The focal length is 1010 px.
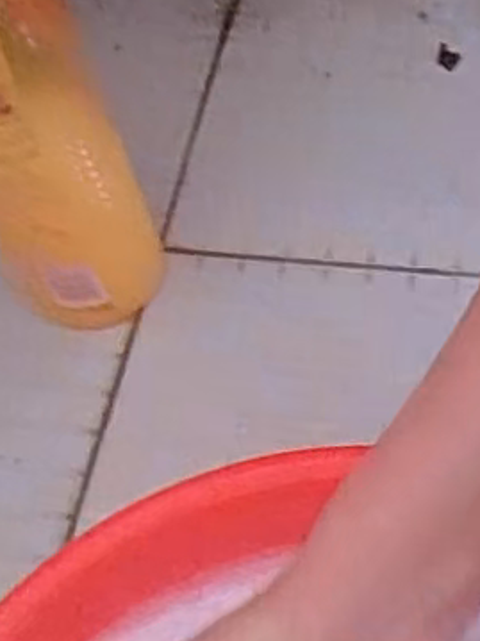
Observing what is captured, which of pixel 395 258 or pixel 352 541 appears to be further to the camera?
pixel 395 258

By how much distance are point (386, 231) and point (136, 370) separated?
0.536 ft

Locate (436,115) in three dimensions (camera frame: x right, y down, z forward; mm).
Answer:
(121, -125, 642)

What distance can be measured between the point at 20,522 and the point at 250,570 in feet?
0.554

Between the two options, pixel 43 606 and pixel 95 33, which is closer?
pixel 43 606

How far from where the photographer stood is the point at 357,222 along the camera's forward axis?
0.600 metres

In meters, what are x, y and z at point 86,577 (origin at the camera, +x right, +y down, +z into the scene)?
(-0.060, 0.101, 0.395)

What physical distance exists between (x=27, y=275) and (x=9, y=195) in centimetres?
6.3

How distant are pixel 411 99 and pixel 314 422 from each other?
0.229 meters

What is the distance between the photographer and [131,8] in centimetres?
71.9

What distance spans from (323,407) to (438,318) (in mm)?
81

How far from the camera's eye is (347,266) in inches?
22.99

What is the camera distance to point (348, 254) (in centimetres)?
58.7

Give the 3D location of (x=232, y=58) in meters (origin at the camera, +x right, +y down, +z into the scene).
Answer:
(-0.003, -0.162, 0.673)

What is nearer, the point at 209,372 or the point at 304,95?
the point at 209,372

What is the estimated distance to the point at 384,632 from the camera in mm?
282

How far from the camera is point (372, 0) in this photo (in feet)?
2.287

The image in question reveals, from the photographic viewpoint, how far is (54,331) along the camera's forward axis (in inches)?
22.97

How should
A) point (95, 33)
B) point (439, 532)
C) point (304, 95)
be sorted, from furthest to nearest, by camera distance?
1. point (95, 33)
2. point (304, 95)
3. point (439, 532)

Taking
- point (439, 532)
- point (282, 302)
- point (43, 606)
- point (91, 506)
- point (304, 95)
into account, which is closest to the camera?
point (439, 532)

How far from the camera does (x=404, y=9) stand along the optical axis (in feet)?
2.261

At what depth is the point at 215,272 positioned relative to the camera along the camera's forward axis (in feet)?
1.971

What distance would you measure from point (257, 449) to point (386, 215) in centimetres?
16.2
